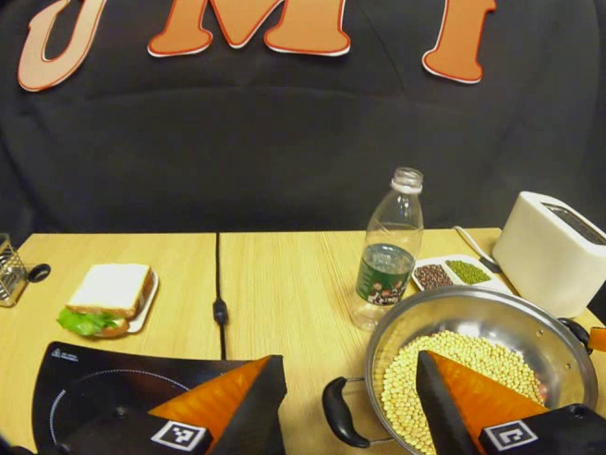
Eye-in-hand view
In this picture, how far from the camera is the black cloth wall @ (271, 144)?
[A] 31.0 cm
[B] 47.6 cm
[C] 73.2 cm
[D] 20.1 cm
B
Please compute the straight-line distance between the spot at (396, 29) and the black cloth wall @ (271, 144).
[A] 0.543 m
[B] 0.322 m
B
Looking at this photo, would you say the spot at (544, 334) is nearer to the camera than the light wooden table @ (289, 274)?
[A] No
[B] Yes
B
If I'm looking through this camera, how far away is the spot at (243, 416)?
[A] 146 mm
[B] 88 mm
B
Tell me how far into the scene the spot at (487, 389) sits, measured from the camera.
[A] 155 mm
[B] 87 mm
B
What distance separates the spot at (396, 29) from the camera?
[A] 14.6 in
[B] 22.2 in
A
